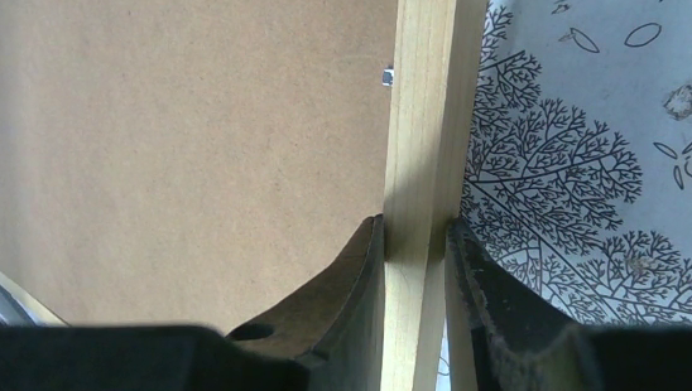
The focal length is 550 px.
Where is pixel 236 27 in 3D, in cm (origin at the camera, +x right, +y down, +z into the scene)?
(-3.4, -5.3, 17.4)

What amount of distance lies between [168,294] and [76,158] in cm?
8.3

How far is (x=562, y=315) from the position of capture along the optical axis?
3.05 inches

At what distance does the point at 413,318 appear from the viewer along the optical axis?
14.9 centimetres

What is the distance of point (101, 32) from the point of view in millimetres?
230

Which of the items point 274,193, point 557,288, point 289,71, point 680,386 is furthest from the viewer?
point 274,193

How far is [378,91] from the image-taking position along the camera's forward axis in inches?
5.66

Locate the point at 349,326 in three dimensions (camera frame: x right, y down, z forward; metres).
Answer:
(0.001, 0.018, 0.079)

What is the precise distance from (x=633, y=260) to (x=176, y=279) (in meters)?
0.197

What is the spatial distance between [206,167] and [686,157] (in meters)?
0.162

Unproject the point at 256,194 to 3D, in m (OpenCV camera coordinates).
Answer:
(-0.030, 0.000, 0.196)

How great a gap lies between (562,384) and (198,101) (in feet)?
0.607

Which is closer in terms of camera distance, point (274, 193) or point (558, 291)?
point (558, 291)

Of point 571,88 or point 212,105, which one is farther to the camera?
point 212,105

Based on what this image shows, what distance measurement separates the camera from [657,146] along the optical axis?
10.8cm

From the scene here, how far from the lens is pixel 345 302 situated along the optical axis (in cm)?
8.9

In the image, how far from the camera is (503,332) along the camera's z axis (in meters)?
0.071

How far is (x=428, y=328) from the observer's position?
15.2 centimetres

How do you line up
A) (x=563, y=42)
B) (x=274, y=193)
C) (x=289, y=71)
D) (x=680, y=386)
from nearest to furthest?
(x=680, y=386), (x=563, y=42), (x=289, y=71), (x=274, y=193)

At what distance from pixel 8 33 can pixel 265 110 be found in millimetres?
190

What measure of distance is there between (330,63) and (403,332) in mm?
77

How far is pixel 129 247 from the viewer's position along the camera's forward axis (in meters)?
0.276
